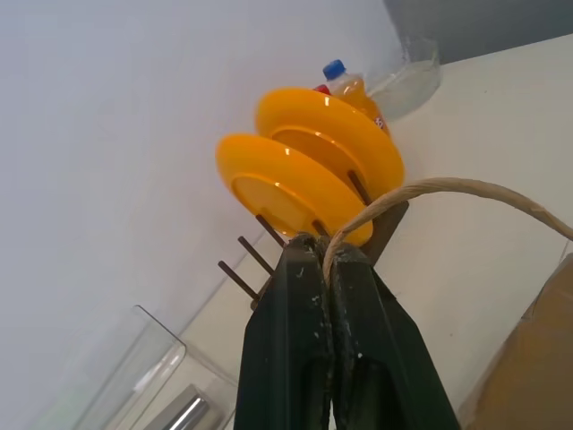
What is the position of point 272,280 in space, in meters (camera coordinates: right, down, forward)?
(-0.003, 0.014, 0.078)

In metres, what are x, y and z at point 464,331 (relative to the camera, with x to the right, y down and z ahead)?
(0.144, 0.093, 0.287)

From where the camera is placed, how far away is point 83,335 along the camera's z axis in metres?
0.435

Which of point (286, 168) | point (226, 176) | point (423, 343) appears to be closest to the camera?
point (423, 343)

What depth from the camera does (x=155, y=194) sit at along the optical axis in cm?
47.6

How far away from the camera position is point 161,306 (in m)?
0.485

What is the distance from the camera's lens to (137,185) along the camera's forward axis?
463 millimetres

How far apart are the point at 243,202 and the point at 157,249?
0.144 m

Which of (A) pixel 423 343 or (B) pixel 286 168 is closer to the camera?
(A) pixel 423 343

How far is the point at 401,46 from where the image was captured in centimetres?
76.7

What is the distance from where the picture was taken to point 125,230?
0.458 m

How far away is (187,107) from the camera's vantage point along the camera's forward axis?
0.494 metres

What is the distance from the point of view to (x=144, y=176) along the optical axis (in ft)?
1.534

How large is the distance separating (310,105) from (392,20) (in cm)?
53.8

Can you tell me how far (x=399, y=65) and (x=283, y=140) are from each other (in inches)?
16.84

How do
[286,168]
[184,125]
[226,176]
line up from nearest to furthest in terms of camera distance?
[286,168], [226,176], [184,125]

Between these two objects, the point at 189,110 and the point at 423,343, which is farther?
the point at 189,110

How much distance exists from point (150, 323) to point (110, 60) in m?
0.343

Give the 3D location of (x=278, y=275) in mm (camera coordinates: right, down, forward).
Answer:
(-2, 13, 77)

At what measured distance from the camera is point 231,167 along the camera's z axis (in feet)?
1.182

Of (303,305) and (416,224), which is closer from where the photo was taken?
(303,305)

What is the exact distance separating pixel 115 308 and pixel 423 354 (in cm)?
47.1

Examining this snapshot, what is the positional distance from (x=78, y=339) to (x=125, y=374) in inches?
2.88
